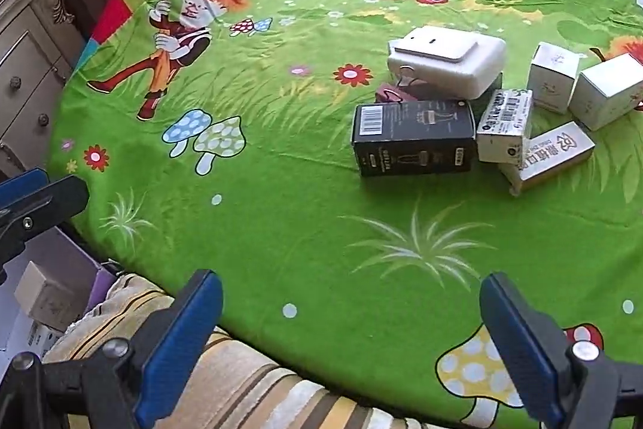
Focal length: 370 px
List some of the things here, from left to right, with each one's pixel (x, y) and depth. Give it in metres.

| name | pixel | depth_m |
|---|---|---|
| black box | [430, 136] | 0.239 |
| small white box | [460, 63] | 0.250 |
| small white box | [502, 130] | 0.231 |
| small white box | [550, 152] | 0.243 |
| small white box | [554, 69] | 0.259 |

